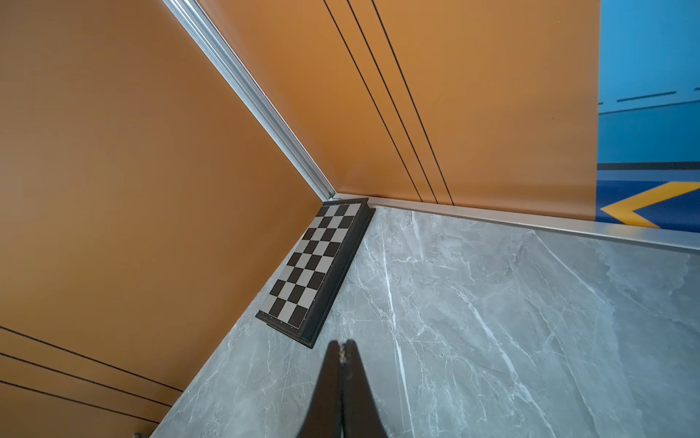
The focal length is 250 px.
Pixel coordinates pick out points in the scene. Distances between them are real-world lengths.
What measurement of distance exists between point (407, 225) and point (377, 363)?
24.5cm

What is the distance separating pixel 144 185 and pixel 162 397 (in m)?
0.472

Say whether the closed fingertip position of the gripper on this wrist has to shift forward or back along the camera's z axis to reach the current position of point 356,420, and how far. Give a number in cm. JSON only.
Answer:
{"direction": "back", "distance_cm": 3.5}

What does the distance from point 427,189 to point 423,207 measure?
0.037 m

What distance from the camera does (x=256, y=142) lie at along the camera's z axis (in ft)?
2.170

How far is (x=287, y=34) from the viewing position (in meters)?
0.433

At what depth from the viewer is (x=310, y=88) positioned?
50.2 cm

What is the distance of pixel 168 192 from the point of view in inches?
21.80

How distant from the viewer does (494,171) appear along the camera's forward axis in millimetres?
385

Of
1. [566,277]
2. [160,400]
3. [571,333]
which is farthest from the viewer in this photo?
[160,400]

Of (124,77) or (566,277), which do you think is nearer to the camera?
(566,277)

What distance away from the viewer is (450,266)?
396 millimetres

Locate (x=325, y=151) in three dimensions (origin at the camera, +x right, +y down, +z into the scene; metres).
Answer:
(-0.044, -0.154, 0.653)

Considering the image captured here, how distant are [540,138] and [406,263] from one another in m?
0.257

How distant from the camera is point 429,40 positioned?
0.304 m

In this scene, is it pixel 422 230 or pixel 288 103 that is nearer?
pixel 422 230

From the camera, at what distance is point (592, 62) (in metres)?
0.233

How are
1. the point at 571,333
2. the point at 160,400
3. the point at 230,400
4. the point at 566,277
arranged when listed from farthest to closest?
the point at 160,400 > the point at 230,400 > the point at 566,277 > the point at 571,333

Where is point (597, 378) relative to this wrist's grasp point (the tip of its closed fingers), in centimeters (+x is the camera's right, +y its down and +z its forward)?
(24.7, 9.9, 14.3)

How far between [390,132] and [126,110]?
1.744ft

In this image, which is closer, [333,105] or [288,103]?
[333,105]

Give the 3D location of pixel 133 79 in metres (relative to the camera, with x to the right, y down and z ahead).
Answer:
(-0.425, -0.255, 0.497)

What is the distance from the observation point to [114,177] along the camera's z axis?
1.623ft

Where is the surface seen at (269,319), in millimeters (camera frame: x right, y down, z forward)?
(-147, 199, 496)

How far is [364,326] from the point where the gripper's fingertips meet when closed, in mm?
343

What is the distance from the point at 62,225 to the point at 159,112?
0.267m

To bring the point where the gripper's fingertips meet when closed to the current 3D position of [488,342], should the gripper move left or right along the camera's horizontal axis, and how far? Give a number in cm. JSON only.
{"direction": "right", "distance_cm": 18.1}
